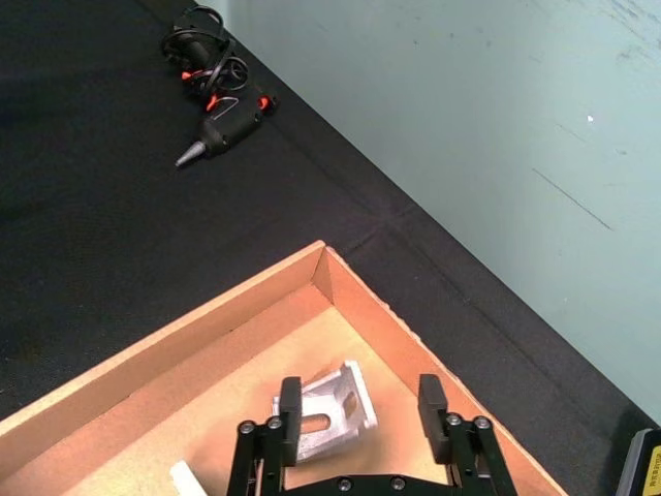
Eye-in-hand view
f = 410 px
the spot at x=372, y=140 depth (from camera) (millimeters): 728
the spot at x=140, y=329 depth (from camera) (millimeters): 232
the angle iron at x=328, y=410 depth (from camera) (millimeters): 225
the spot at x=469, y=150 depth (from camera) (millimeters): 595
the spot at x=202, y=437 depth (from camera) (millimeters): 206
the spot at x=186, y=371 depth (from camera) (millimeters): 223
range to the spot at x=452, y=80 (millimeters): 565
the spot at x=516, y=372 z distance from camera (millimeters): 283
